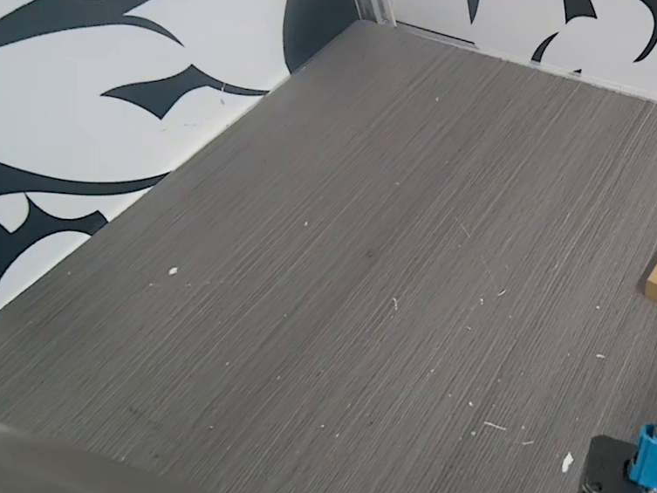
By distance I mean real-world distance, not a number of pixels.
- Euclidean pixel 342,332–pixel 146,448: 15.1 cm
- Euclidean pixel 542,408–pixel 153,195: 44.7 cm
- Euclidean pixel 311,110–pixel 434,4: 23.5 cm
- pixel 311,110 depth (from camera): 70.2 cm
